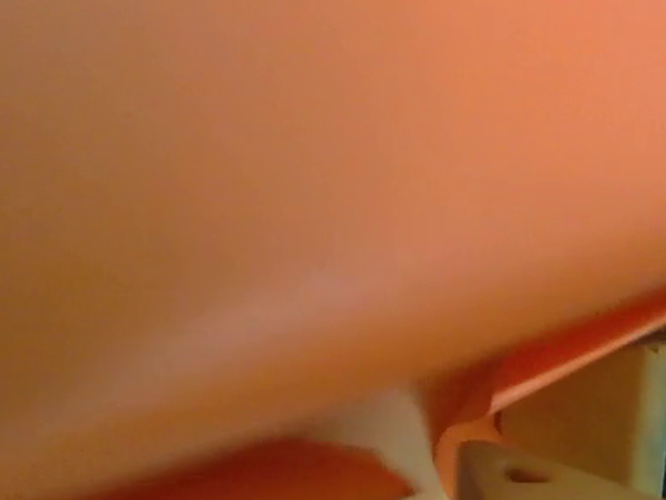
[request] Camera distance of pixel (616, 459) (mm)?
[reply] Approximately 109 millimetres.
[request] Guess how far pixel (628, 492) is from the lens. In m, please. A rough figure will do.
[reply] 0.07 metres, roughly.
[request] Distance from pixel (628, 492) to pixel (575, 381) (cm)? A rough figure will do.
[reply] Best guess: 5 centimetres.
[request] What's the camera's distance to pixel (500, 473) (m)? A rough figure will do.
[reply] I'd estimate 0.08 metres.
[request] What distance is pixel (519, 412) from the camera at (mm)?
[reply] It's 131 millimetres away.
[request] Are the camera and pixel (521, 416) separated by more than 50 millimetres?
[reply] yes
